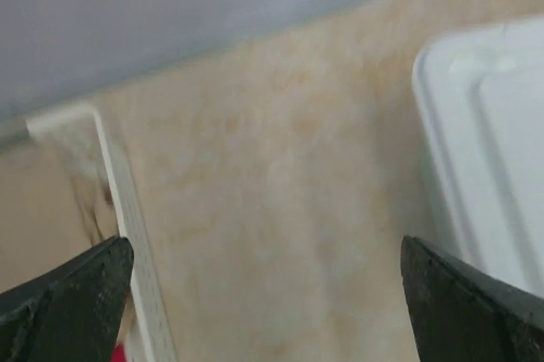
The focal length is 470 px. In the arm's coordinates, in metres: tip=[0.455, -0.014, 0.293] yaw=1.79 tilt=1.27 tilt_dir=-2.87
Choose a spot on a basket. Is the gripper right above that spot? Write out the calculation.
Basket: pixel (71, 127)
Where the gripper would land: (316, 332)
Gap right in the picture: about -0.199 m
Gap up in the picture: about 0.164 m
Picture right, in the arm's axes = (cos(yaw), sin(yaw)) = (cos(1.79), sin(1.79)) = (-0.217, 0.976)
Picture up, in the arm's axes = (-sin(yaw), cos(yaw)) = (-0.976, -0.217)
Move = gap right * picture right + gap up * picture up = -0.199 * (-0.217, 0.976) + 0.164 * (-0.976, -0.217) = (-0.117, -0.230) m
Goal = tip + move = (0.455, -0.014) + (-0.117, -0.230) = (0.338, -0.244) m
Length of the move = sqrt((-0.117)^2 + (-0.230)^2) = 0.258 m
Lined up (within 0.02 m)? 0.258 >= 0.02, so no
